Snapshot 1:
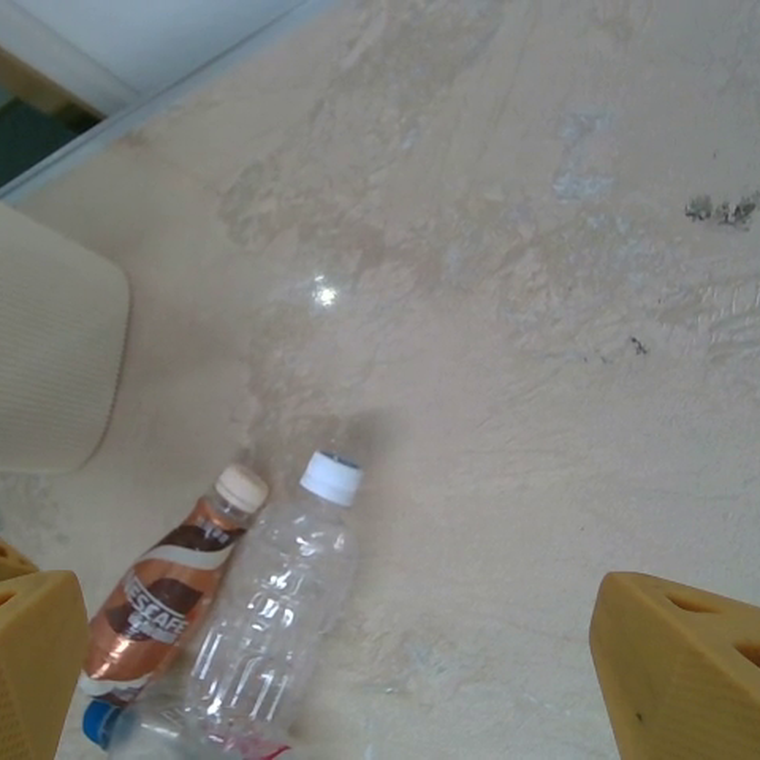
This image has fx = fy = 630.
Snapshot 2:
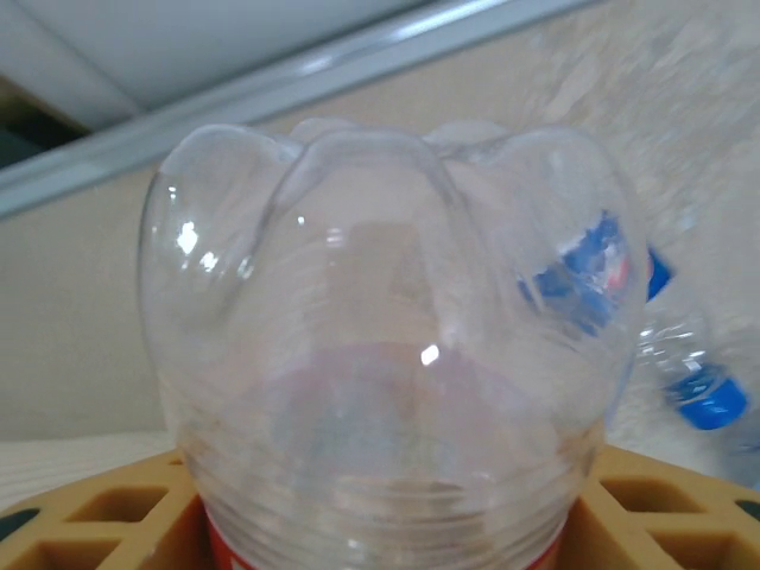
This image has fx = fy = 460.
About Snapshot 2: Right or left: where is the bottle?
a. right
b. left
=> a
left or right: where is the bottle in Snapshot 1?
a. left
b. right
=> a
